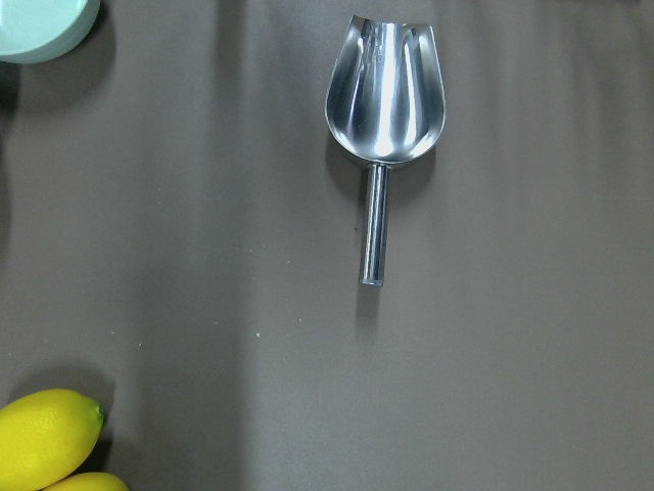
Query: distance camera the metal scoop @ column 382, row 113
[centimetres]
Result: Approx. 39.0 cm
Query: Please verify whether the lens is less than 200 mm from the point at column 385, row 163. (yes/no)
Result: No
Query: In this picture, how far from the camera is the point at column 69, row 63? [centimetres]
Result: Approx. 40.9 cm
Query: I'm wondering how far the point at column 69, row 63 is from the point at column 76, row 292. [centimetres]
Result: Approx. 19.7 cm
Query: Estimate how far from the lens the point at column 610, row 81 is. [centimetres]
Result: Approx. 42.5 cm
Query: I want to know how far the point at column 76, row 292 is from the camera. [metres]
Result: Approx. 0.393 m
